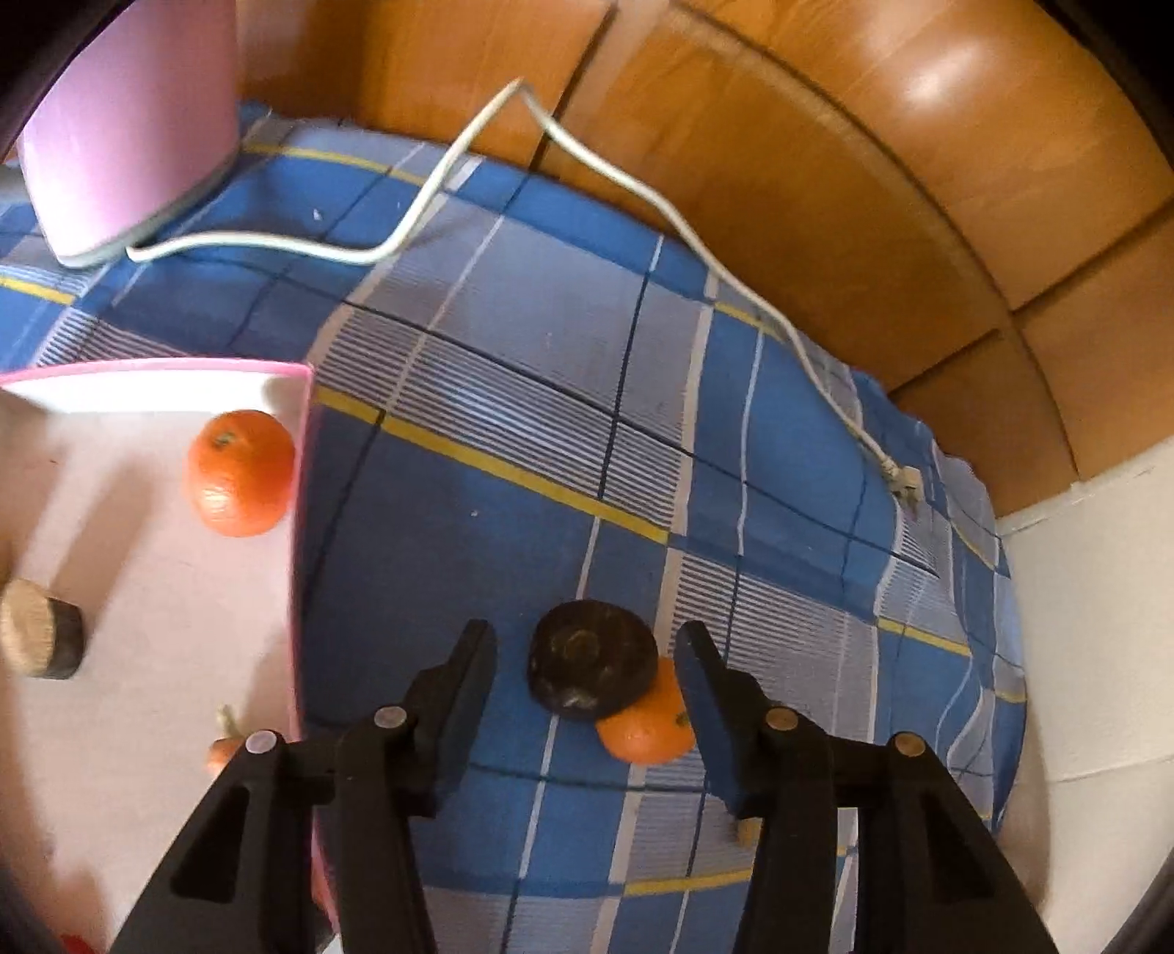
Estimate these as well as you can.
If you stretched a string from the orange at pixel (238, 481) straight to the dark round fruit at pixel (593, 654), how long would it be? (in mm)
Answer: 117 mm.
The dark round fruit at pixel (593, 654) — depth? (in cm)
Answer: 13.4 cm.
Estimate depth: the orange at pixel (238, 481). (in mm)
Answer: 98 mm.
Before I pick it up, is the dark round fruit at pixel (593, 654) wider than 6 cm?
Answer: No.
